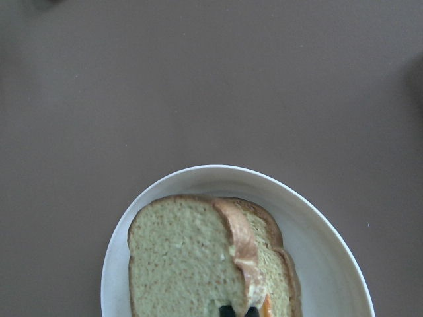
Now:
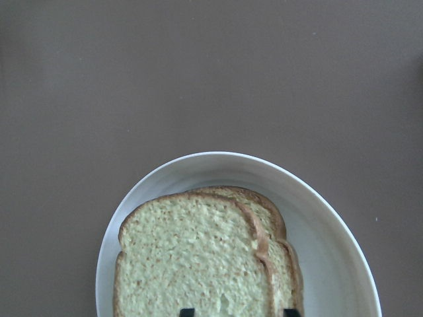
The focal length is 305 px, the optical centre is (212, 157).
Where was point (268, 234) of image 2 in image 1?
[264, 243]
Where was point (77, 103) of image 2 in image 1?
[76, 119]
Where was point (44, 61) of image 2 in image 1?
[42, 79]
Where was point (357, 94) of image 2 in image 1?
[346, 103]
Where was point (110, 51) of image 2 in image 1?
[105, 68]
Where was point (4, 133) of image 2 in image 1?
[7, 151]
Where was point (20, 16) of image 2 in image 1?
[17, 36]
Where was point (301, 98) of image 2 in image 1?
[292, 109]
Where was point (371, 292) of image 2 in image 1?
[366, 297]
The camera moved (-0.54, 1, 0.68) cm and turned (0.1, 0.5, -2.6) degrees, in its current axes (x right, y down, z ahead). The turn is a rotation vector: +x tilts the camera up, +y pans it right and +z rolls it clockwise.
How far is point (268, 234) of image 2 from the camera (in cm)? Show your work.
Same point in image 1: (264, 243)
Lens distortion: small
Corrected for the turn = (264, 243) rotated by (-0.1, -0.5, 2.6) degrees = (257, 246)
Parallax in y = 246 - 234 = 12 px
Pixels from centre = 246 - 157 = 89 px
Depth = (focal length * move down - pixels from centre * move ahead) / parallax = (305 * 1 - 89 * 0.68) / 12 = (305 - 60.52) / 12 = 244.48 / 12 = 20.4 cm
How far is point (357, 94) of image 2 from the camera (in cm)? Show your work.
Same point in image 1: (346, 103)
Lens distortion: small
Corrected for the turn = (346, 103) rotated by (-0.1, -0.5, 2.6) degrees = (345, 110)
Parallax in y = 110 - 94 = 16 px
Pixels from centre = 110 - 157 = -47 px
Depth = (focal length * move down - pixels from centre * move ahead) / parallax = (305 * 1 - (-47) * 0.68) / 16 = (305 - (-31.96)) / 16 = 336.96 / 16 = 21.1 cm
